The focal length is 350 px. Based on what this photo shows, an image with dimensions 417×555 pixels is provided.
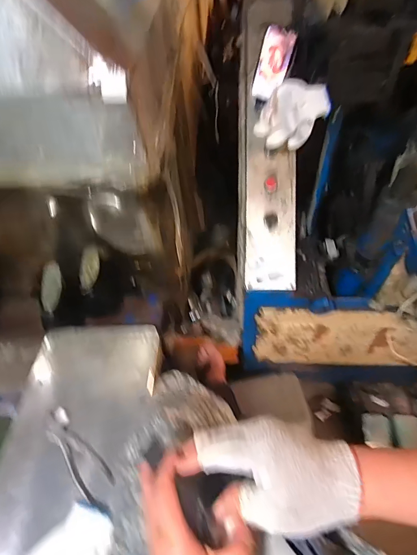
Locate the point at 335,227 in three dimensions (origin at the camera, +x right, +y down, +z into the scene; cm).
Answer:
(47.8, -19.1, 131.0)

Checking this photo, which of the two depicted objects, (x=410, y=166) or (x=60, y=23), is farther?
(x=410, y=166)

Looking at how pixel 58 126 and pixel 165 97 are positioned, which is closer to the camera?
pixel 58 126

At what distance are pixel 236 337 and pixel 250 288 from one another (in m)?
0.276

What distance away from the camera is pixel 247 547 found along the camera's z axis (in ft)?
0.904

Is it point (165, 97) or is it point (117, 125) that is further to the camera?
point (165, 97)

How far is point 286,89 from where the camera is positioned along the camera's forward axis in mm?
688

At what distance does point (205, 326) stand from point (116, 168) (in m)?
0.718

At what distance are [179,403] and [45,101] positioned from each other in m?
0.446

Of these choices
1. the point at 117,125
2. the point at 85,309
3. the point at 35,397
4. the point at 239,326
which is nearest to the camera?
the point at 117,125

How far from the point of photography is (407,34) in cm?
58.8

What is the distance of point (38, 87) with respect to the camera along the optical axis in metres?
0.450

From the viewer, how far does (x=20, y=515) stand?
485 millimetres

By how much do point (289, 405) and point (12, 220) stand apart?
95.8cm

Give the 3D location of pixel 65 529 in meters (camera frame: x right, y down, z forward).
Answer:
(-0.195, 0.345, 0.474)

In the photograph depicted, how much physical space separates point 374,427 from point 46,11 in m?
1.328

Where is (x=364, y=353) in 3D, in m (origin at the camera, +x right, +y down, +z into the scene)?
(0.496, 0.244, 1.107)

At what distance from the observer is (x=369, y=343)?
1065mm

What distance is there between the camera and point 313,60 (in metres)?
0.762

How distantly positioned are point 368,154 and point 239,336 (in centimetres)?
64.1

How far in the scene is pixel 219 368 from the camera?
90.0cm

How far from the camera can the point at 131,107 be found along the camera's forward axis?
46.7 cm

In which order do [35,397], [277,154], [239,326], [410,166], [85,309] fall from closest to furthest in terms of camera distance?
[35,397]
[410,166]
[85,309]
[277,154]
[239,326]
